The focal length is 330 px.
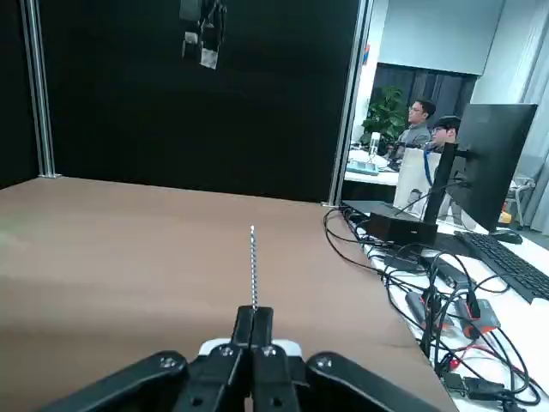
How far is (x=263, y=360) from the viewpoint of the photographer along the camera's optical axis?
105mm

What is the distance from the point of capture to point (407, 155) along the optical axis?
4.602ft

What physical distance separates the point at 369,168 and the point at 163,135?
1.371 m

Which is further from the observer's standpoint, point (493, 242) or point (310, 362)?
point (493, 242)

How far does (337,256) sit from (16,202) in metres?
0.978

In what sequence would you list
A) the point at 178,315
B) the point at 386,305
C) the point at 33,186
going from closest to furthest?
the point at 178,315, the point at 386,305, the point at 33,186

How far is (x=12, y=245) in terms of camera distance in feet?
2.491

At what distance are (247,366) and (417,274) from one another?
2.739ft

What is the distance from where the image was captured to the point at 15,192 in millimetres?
1096

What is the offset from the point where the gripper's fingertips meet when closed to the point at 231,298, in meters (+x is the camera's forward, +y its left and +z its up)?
(0.512, 0.081, -0.128)

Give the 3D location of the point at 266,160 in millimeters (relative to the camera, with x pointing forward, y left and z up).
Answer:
(1304, 37, 185)

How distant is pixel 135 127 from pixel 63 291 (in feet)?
2.672

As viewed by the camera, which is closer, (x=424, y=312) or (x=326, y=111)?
(x=424, y=312)

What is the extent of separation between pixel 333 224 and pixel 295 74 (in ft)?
1.840

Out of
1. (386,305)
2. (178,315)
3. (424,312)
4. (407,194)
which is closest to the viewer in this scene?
(178,315)

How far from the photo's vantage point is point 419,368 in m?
0.539

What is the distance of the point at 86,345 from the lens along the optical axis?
1.653 feet

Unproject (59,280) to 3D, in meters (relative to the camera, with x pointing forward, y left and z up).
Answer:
(0.654, 0.429, -0.145)

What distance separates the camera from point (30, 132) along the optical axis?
1.239 metres

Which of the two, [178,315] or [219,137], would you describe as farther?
[219,137]

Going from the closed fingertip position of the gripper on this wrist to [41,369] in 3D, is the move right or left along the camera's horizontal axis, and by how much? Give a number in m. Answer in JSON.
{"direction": "left", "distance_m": 0.314}

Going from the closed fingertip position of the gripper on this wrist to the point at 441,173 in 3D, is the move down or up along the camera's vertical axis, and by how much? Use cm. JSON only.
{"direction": "up", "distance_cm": 16.3}

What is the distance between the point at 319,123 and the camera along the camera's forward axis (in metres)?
1.257

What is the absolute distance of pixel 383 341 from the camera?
59.6cm

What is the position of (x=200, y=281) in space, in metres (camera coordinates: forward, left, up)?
(0.713, 0.162, -0.158)

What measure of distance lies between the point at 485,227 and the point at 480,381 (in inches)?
18.02

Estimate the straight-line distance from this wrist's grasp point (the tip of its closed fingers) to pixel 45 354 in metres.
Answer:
0.486
